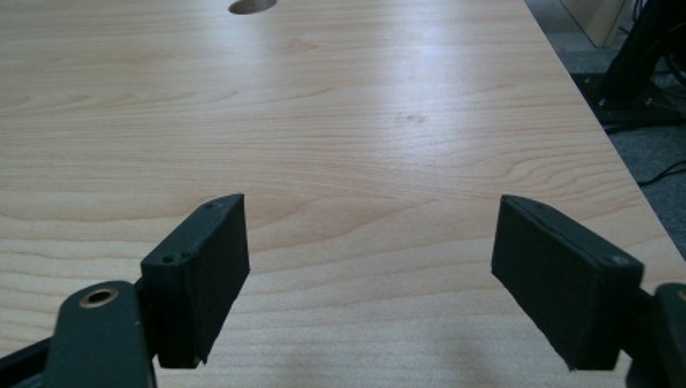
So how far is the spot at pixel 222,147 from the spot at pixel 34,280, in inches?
Approx. 4.1 in
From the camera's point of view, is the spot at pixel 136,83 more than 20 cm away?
Yes
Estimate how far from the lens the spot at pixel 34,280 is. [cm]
Approx. 15.3 cm
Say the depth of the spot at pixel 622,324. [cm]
Approx. 6.5 cm
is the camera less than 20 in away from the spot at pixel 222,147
Yes
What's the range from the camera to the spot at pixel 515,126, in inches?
Approx. 7.5 in
